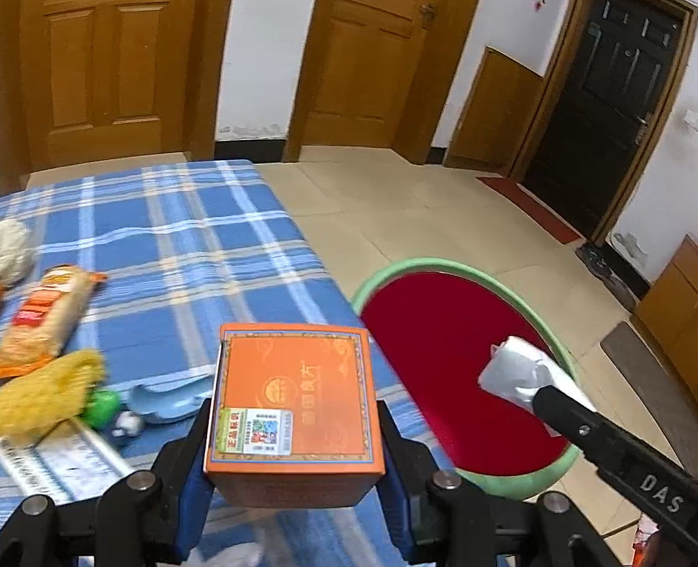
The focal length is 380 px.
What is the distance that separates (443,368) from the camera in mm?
460

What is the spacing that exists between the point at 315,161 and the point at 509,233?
1.089m

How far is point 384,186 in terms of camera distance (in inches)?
73.29

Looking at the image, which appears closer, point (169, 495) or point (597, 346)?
point (169, 495)

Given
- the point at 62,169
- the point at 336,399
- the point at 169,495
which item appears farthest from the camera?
the point at 62,169

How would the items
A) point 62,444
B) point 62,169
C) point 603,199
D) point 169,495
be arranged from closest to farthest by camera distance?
point 169,495
point 62,444
point 62,169
point 603,199

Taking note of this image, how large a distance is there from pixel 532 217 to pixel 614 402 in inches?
55.13

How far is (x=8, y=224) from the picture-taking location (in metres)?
0.184

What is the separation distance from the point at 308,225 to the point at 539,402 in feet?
4.224

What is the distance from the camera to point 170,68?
1326 millimetres

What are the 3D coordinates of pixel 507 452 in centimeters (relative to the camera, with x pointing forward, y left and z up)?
(36.1, -18.2, -18.1)

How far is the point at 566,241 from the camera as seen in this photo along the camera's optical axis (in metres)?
2.117

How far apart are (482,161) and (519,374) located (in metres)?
2.727

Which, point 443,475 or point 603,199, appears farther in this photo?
point 603,199

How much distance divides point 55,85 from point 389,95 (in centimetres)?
178.3

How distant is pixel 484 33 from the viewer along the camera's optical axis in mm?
1781

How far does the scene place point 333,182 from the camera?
1732 millimetres

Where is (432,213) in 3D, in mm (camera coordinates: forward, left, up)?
(1783, -411, 342)

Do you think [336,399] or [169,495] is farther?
[336,399]

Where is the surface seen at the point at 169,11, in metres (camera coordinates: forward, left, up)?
(1.141, 0.695, 1.174)

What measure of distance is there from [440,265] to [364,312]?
10.7 cm

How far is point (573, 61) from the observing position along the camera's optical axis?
2074 mm

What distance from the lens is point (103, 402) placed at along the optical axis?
0.151 meters
